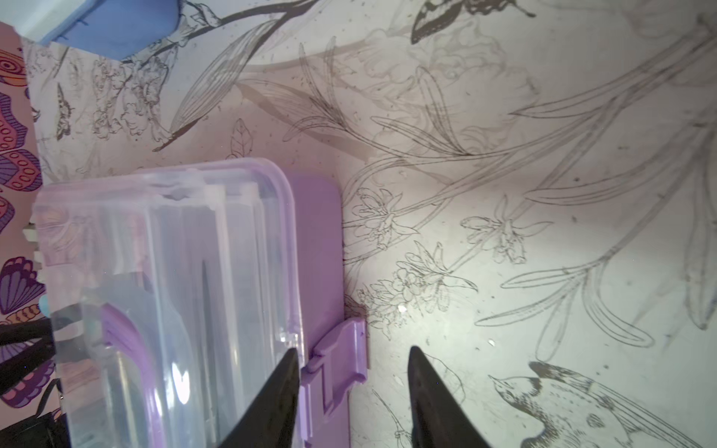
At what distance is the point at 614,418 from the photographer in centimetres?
13.9

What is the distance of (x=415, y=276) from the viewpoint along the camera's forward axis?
0.593 ft

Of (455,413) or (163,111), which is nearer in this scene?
(455,413)

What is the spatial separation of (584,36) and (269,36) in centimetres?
21.6

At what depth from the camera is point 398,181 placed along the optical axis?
0.18 meters

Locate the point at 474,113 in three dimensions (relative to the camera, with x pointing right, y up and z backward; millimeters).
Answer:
(75, 60, -154)

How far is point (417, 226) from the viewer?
17.6cm

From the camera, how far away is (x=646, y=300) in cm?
12.9

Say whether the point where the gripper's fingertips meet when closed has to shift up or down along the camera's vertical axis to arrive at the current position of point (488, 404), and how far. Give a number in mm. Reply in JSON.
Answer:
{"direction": "down", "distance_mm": 64}

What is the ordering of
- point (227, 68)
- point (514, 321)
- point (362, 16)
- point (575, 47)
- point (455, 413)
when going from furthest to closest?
point (227, 68) > point (362, 16) > point (514, 321) > point (575, 47) > point (455, 413)

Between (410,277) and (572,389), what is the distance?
10.8cm

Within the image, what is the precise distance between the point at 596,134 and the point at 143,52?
436mm

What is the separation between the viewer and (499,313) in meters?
0.16

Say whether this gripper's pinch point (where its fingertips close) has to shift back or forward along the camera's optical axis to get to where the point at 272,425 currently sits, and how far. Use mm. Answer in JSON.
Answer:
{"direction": "back", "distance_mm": 29}

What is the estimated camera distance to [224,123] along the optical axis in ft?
0.82

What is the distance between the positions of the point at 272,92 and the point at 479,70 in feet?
0.53

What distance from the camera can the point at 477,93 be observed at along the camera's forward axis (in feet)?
0.50

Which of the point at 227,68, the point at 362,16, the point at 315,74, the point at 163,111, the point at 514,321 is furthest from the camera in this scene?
the point at 163,111

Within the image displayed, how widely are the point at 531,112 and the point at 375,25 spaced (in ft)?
0.38

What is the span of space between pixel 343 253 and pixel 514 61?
0.16 meters

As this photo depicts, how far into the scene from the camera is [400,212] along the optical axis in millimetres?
180

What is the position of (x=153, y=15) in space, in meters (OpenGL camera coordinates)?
(-0.197, 0.189, -0.249)

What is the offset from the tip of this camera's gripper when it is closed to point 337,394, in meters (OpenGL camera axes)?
(-0.011, -0.063, -0.079)

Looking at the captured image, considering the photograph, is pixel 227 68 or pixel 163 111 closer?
pixel 227 68

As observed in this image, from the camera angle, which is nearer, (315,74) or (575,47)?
(575,47)

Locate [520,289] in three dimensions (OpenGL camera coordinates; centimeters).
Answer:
(10.2, -4.0, -15.3)

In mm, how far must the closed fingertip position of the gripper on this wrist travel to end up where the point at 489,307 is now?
109
